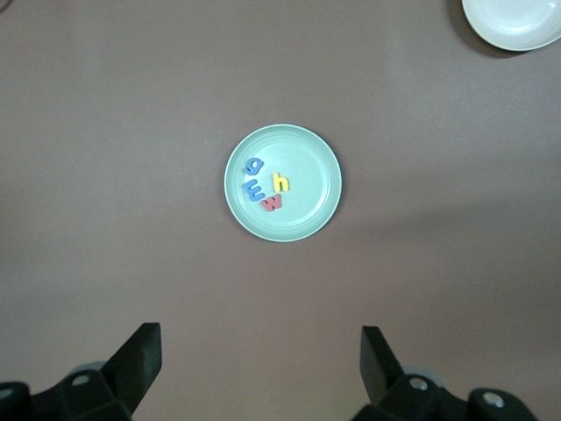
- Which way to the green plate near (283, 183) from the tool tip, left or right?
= right
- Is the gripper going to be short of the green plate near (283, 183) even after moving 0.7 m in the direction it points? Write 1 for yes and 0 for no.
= 0
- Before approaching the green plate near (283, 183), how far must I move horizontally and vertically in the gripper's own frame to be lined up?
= right: 0.010 m / up: 0.077 m
